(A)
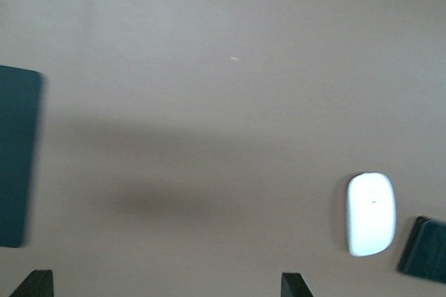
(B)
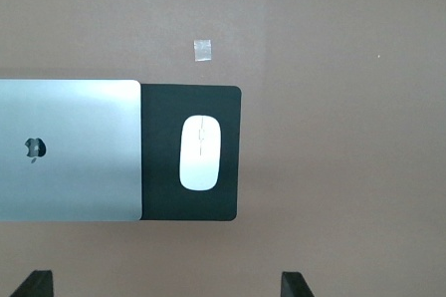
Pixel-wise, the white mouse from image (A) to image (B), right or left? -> left
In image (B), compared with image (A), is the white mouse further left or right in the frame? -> left
